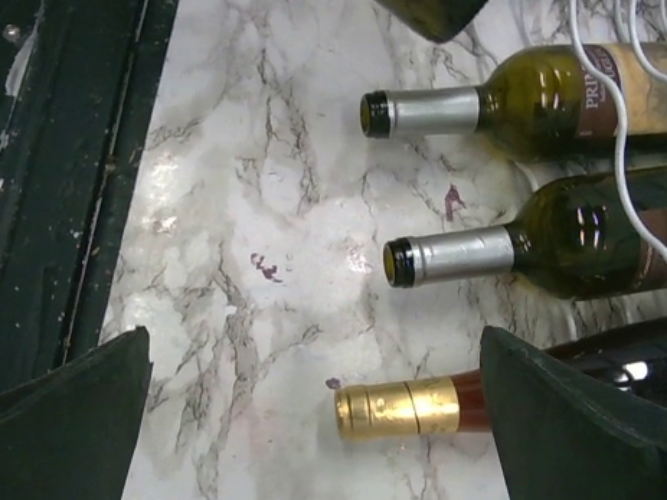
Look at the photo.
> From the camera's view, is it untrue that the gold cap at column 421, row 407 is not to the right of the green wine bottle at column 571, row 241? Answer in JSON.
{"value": "no"}
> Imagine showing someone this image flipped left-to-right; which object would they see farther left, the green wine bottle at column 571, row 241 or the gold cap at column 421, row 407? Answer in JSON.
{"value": "the green wine bottle"}
